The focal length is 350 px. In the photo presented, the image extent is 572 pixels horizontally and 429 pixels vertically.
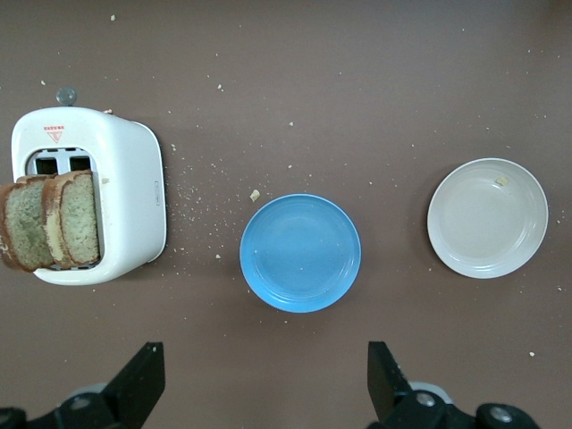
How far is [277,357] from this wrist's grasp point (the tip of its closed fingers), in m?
0.485

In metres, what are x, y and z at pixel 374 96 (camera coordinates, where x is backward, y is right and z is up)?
(-0.562, 0.140, 0.199)

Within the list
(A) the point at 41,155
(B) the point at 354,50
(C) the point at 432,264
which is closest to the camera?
(A) the point at 41,155

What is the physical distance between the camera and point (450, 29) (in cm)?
55.0

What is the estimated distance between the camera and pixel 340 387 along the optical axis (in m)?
0.618

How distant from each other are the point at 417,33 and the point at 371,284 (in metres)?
0.418

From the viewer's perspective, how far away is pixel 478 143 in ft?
1.864

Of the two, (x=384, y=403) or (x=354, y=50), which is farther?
(x=354, y=50)

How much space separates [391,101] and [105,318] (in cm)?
61.5

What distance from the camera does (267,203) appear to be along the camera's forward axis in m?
0.573

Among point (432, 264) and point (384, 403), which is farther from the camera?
point (432, 264)

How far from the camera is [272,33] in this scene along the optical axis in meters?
0.552

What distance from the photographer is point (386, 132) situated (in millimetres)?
568

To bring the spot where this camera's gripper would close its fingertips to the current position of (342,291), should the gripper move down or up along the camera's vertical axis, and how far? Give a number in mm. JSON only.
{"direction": "down", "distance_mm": 59}

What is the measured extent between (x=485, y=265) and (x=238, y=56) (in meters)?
0.538

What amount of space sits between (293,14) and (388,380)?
0.576 metres

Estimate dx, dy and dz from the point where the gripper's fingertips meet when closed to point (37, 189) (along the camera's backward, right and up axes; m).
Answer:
(-0.231, -0.280, 0.095)

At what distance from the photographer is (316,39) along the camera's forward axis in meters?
0.553

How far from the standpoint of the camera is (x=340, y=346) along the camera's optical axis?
60.9cm

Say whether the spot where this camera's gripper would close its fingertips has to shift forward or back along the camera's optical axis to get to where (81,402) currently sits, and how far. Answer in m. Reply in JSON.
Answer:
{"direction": "back", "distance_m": 0.062}

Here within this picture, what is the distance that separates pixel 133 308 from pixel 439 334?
1.765 ft

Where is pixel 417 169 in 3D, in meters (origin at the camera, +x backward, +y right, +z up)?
(-0.573, 0.214, 0.081)

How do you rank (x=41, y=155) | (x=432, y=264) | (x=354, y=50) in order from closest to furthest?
1. (x=41, y=155)
2. (x=354, y=50)
3. (x=432, y=264)

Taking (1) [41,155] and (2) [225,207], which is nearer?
(1) [41,155]

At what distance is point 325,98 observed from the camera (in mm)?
563

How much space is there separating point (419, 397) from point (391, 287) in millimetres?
515

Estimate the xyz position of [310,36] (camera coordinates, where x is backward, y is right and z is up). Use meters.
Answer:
(-0.552, 0.035, 0.292)
